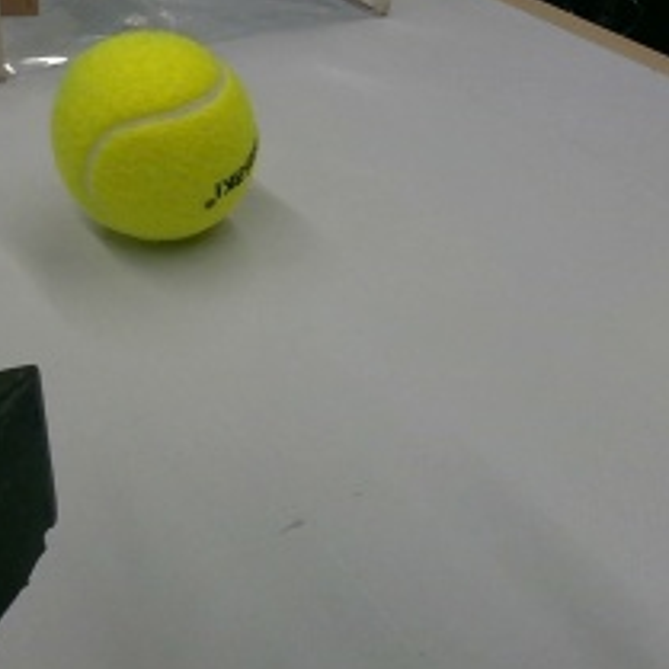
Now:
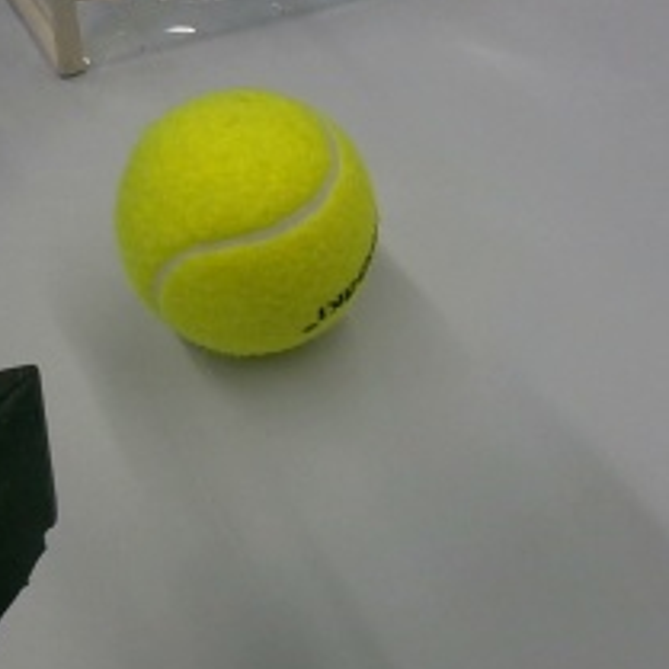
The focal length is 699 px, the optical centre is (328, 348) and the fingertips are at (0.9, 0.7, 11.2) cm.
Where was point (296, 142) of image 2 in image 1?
[193, 57]
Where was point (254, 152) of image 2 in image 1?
[162, 58]
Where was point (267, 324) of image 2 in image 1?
[177, 192]
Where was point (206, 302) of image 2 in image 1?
[129, 170]
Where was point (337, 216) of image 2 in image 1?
[226, 109]
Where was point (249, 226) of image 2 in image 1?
[161, 107]
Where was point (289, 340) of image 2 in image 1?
[193, 219]
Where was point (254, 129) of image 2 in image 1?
[162, 45]
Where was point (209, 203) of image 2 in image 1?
[130, 91]
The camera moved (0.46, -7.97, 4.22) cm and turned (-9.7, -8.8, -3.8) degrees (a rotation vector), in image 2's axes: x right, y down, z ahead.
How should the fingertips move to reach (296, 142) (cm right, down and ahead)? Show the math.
In image 1: (193, 57)
Lens distortion: small
With the camera's turn undone = (193, 57) rotated by (9.7, 8.8, 3.8) degrees = (320, -93)
Parallax in y = -93 - 142 = -235 px
Pixels from centre = -93 - 348 = -441 px
Depth = (focal length * move down - pixels from centre * move ahead) / parallax = (699 * (-7.97) - (-441) * 4.22) / (-235) = (-5571.03 - (-1861.02)) / (-235) = -3710.01 / (-235) = 15.8 cm
Right of the camera = (x - centre x) * depth / focal length = (296 - 328) * 15.8 / 699 = -0.7 cm
Down from the camera = (y - centre y) * depth / focal length = (142 - 348) * 15.8 / 699 = -4.7 cm
Offset = (right, down, depth) - fingertips = (-0.7, -4.7, 15.8) - (0.9, 0.7, 11.2) = (-1.6, -5.4, 4.6) cm
Between the fingers? no
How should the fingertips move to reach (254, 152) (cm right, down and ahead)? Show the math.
In image 1: (162, 58)
Lens distortion: small
With the camera's turn undone = (162, 58) rotated by (9.7, 8.8, 3.8) degrees = (287, -92)
Parallax in y = -92 - 152 = -244 px
Pixels from centre = -92 - 348 = -440 px
Depth = (focal length * move down - pixels from centre * move ahead) / parallax = (699 * (-7.97) - (-440) * 4.22) / (-244) = (-5571.03 - (-1856.8)) / (-244) = -3714.23 / (-244) = 15.2 cm
Right of the camera = (x - centre x) * depth / focal length = (254 - 328) * 15.2 / 699 = -1.6 cm
Down from the camera = (y - centre y) * depth / focal length = (152 - 348) * 15.2 / 699 = -4.3 cm
Offset = (right, down, depth) - fingertips = (-1.6, -4.3, 15.2) - (0.9, 0.7, 11.2) = (-2.5, -5.0, 4.0) cm
Between the fingers? no
